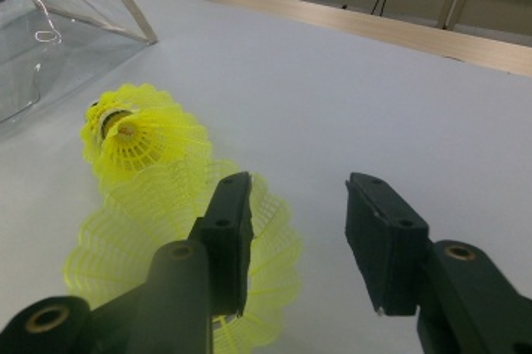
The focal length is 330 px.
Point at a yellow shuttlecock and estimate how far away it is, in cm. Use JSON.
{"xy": [133, 98], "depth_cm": 18.6}
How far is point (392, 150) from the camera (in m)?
0.222
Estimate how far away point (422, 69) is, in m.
0.285
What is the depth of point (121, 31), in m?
0.350
